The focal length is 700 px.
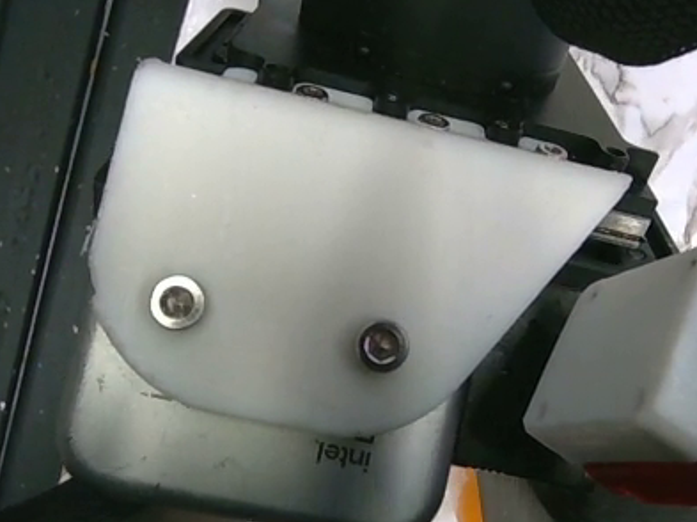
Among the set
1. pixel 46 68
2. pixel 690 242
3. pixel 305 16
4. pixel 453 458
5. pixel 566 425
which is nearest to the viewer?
pixel 566 425

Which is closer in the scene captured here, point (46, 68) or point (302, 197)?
point (302, 197)

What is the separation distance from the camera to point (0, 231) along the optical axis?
0.376m

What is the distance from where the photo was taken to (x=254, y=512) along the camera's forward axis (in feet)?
0.234

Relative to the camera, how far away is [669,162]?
1.240 feet

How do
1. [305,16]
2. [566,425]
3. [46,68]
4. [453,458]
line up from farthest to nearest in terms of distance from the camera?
[46,68] > [305,16] > [453,458] > [566,425]

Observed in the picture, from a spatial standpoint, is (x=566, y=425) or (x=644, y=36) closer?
(x=566, y=425)

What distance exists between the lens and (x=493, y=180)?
7.1 cm

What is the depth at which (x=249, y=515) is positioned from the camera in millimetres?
72

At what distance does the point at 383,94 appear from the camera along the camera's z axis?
0.405 ft

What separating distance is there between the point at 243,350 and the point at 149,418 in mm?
12

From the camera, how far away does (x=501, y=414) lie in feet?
0.256

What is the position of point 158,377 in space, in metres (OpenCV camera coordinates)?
(-0.018, 0.011, 0.068)

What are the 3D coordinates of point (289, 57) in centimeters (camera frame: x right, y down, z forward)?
(-1.0, -3.6, 12.7)

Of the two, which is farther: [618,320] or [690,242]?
[690,242]

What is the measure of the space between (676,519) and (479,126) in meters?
0.075

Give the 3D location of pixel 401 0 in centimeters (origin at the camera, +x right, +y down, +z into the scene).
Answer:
(1.0, -4.6, 12.4)

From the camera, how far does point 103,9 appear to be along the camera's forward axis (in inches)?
13.92

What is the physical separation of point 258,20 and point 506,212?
0.089 metres

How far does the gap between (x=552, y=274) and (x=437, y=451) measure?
2.2cm

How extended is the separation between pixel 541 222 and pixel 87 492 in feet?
0.200

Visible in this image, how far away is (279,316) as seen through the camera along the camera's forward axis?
6.8 cm
